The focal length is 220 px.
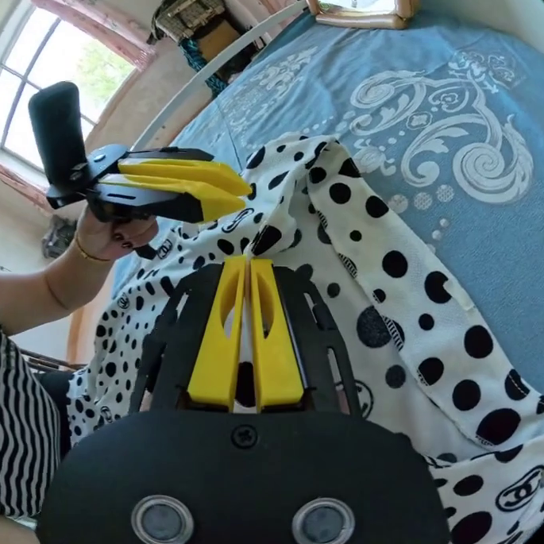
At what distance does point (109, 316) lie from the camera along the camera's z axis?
1.290 ft

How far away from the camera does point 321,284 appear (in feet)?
0.61

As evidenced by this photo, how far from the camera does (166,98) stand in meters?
2.06

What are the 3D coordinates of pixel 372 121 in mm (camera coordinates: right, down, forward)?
(124, -174, 213)

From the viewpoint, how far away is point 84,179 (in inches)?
4.81

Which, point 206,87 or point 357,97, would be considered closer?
point 357,97

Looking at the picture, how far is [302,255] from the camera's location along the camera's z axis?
8.11 inches

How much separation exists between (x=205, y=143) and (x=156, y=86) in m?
2.72

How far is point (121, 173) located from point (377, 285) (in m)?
0.21

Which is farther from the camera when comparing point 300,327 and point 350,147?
point 350,147

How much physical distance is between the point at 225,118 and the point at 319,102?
0.949 ft

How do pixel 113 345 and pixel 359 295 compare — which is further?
pixel 113 345

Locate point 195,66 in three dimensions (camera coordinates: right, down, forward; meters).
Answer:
(-0.699, -2.065, 1.549)

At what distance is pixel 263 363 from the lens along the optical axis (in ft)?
0.23

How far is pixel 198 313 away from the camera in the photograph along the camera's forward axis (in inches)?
3.20

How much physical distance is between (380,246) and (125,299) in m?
0.43

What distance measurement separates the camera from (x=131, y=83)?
174.4 cm

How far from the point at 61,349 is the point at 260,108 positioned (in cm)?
382.9

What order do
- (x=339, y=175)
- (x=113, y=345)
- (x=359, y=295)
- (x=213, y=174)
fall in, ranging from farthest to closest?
(x=113, y=345) > (x=339, y=175) > (x=359, y=295) > (x=213, y=174)

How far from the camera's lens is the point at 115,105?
1.88 m

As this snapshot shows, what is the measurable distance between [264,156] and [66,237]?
400.7 centimetres

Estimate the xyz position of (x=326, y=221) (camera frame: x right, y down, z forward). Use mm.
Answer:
(51, -47, 201)

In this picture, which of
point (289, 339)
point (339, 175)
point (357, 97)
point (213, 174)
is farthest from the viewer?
point (357, 97)
